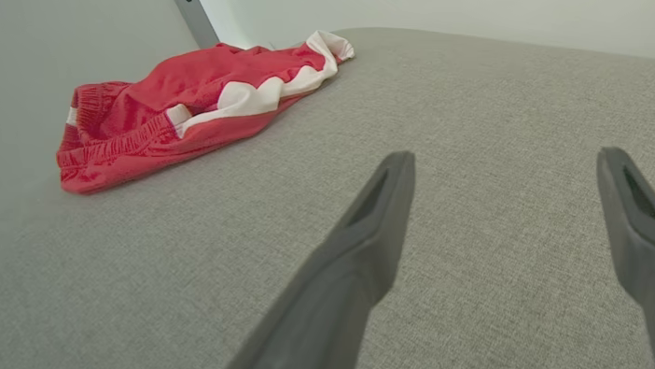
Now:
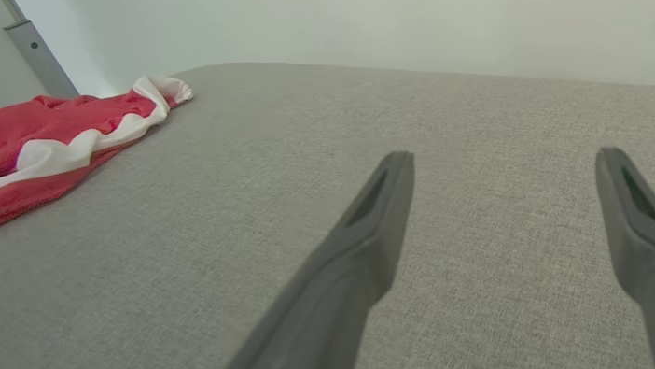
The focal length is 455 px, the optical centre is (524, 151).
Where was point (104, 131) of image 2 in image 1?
[284, 79]
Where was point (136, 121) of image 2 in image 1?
[312, 74]
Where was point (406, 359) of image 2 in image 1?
[633, 326]
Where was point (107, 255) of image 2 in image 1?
[311, 193]
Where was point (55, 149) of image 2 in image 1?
[251, 92]
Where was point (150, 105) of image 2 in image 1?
[321, 59]
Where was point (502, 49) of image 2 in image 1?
[641, 30]
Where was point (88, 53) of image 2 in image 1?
[234, 10]
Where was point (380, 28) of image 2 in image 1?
[515, 2]
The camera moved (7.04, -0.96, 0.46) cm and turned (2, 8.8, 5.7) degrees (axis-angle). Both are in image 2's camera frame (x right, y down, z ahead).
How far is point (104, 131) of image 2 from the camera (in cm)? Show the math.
Match in image 1: (284, 79)
Lens distortion: too large to triangulate
Depth ≈ 37.5 cm
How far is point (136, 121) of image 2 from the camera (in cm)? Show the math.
Match in image 1: (312, 74)
Lens distortion: too large to triangulate
Depth ≈ 38.0 cm
